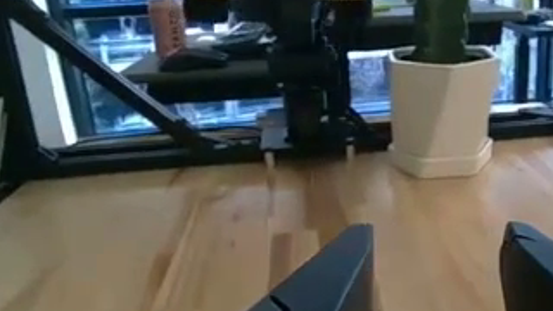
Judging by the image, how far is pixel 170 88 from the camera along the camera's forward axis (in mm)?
1101

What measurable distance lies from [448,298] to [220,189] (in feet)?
1.107

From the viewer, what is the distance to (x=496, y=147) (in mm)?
724

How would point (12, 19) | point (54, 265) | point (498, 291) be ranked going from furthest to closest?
point (12, 19) > point (54, 265) > point (498, 291)

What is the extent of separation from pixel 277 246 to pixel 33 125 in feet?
1.277

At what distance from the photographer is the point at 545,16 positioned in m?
2.380

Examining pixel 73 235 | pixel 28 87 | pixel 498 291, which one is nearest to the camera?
pixel 498 291

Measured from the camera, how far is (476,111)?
617 mm

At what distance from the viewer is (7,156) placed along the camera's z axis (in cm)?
76.1

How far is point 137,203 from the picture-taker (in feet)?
2.200

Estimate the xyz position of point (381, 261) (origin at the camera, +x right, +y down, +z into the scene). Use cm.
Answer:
(9.2, 9.2, 48.2)

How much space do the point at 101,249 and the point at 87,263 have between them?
2.6 cm

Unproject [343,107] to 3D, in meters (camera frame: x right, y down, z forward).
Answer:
(0.095, -0.066, 0.779)

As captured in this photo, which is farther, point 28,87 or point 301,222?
point 28,87

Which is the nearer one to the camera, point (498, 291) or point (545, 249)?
point (545, 249)

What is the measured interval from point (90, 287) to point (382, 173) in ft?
1.117

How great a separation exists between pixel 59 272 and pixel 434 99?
1.317 feet

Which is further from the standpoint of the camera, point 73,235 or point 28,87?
point 28,87

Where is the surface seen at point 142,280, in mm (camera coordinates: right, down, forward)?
(-108, 105, 503)

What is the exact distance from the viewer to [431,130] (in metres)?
0.626

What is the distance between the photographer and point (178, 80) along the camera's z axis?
3.601 feet

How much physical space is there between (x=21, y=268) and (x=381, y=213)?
0.331 m

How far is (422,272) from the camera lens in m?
0.458
